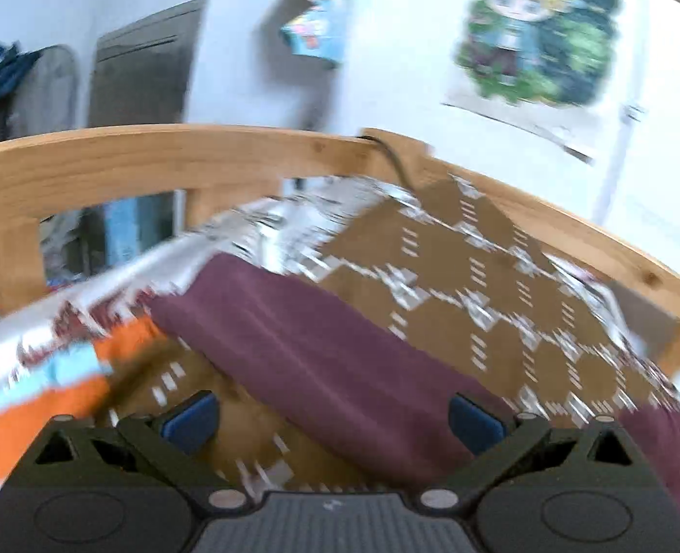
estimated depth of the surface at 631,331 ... 14.6 inches
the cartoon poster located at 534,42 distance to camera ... 16.3 inches
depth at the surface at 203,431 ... 4.5 inches
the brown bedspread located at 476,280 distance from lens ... 10.3 inches
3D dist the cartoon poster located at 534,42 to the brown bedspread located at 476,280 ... 17.5 inches
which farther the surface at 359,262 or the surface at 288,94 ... the surface at 288,94
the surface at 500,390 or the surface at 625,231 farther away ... the surface at 625,231
